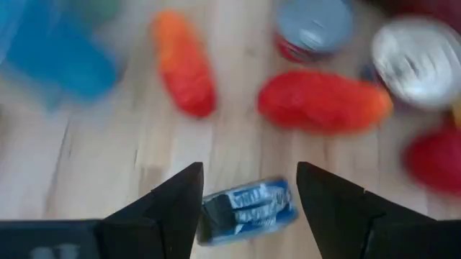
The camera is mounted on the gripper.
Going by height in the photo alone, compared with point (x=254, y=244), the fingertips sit higher.
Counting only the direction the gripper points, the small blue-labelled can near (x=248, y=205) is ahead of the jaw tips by 3.4 centimeters.
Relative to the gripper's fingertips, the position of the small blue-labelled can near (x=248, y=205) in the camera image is lower.
